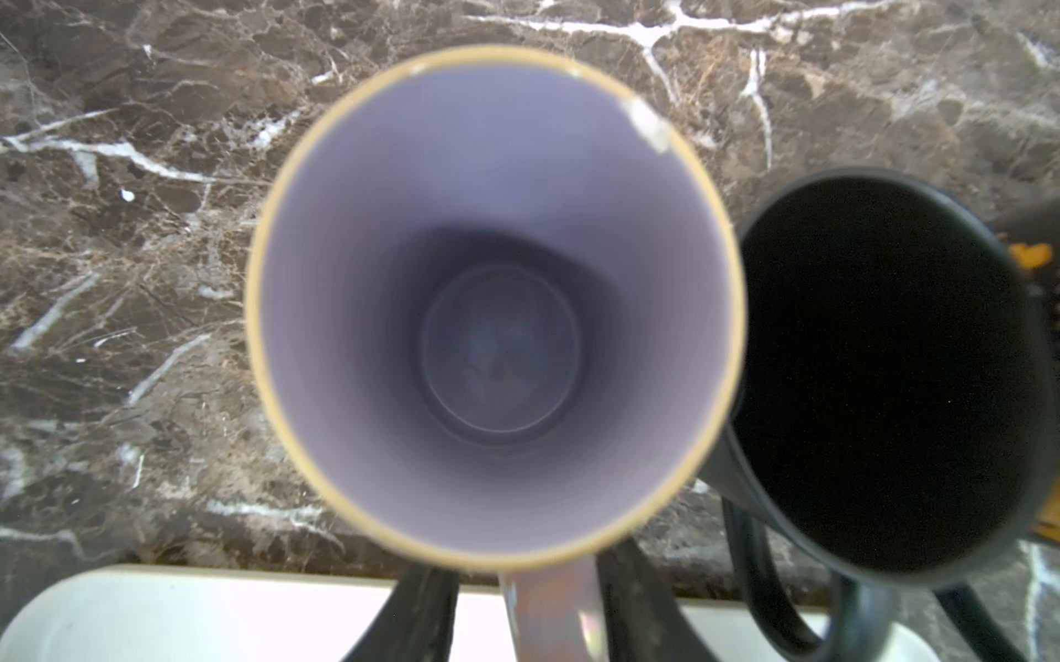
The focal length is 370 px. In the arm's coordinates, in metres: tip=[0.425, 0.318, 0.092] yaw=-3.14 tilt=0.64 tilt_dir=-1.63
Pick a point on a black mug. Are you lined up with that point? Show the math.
Black mug: at (883, 373)
Going straight down, the gripper lands at: (525, 539)
Error right in the image ≈ 0.113 m
Error up in the image ≈ 0.040 m
Image right, in the arm's axes = (cos(yaw), sin(yaw)) = (cos(-3.14), sin(-3.14)) = (-1.000, -0.002)
Image up, in the arm's axes = (-sin(yaw), cos(yaw)) = (0.002, -1.000)
Move = error right · image right + error up · image up = 0.113 · (-1.000, -0.002) + 0.040 · (0.002, -1.000) = (-0.113, -0.040) m
Target = tip + move = (0.425, 0.318) + (-0.113, -0.040) = (0.312, 0.278) m
Length of the move = √((-0.113)² + (-0.040)²) = 0.120 m
Lined up (within 0.02 m)? 0.120 ≥ 0.02, so no
